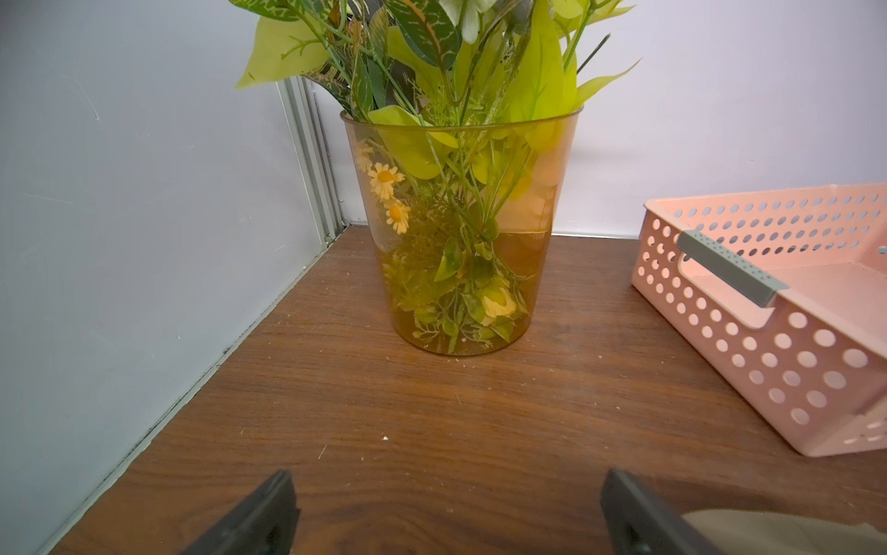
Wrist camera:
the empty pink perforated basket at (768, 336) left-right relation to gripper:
Right.
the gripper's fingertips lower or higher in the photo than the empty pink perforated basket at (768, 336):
Lower.
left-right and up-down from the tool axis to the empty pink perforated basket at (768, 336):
Right: 21 cm; down: 2 cm.
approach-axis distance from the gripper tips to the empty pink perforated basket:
11 cm.
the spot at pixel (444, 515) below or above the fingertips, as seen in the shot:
Below.
